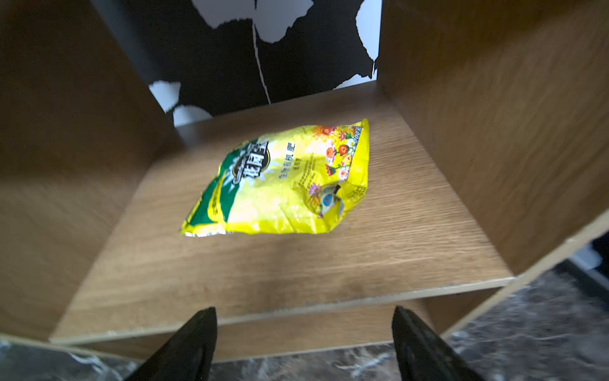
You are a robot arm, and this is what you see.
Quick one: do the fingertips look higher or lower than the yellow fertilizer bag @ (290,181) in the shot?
lower

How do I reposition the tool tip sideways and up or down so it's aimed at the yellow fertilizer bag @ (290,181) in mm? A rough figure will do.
10 to the left, then 24 up

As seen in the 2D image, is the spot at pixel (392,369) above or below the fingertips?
below

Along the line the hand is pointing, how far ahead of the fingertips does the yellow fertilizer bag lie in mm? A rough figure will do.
88

